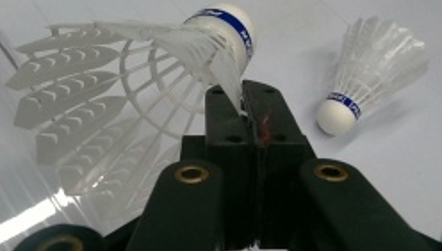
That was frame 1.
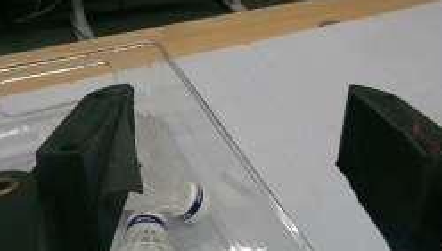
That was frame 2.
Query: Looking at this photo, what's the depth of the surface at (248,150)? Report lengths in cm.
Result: Roughly 32.5 cm.
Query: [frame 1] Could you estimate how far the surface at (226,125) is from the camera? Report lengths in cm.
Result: Roughly 9.6 cm.
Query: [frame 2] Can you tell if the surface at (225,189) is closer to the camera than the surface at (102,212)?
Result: No.
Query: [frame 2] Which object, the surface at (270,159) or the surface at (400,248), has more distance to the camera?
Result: The surface at (270,159).
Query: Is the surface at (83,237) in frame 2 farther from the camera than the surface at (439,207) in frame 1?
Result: No.
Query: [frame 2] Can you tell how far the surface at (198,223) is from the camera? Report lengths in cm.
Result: Roughly 25.8 cm.
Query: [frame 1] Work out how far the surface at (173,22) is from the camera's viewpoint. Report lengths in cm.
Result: Roughly 29.6 cm.
